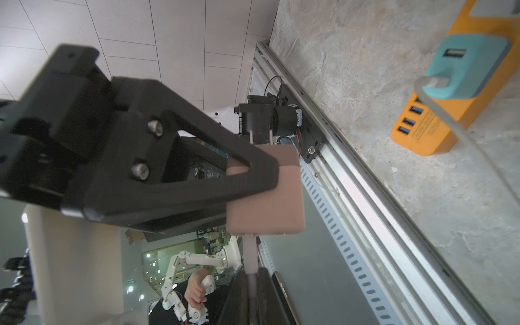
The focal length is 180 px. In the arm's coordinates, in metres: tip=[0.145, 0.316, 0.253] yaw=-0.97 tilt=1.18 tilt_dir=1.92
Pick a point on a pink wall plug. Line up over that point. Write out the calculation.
Pink wall plug: at (270, 202)
Spot straight below the gripper: (474, 204)
Gap right in the image ≈ -0.006 m
Gap up in the image ≈ 0.034 m
Image right, in the arm's axes = (cos(yaw), sin(yaw)) = (cos(-0.97), sin(-0.97)) = (0.565, -0.825)
Image up, in the arm's axes = (-sin(yaw), cos(yaw)) = (0.825, 0.565)
Move = gap right · image right + gap up · image up = -0.006 · (0.565, -0.825) + 0.034 · (0.825, 0.565) = (0.025, 0.024) m
New position = tip + move = (0.145, 0.316) + (0.025, 0.024) = (0.170, 0.340) m
Distance to move = √(0.025² + 0.024²) = 0.035 m
Lined up before the move (within 0.02 m)? 0.035 ≥ 0.02, so no
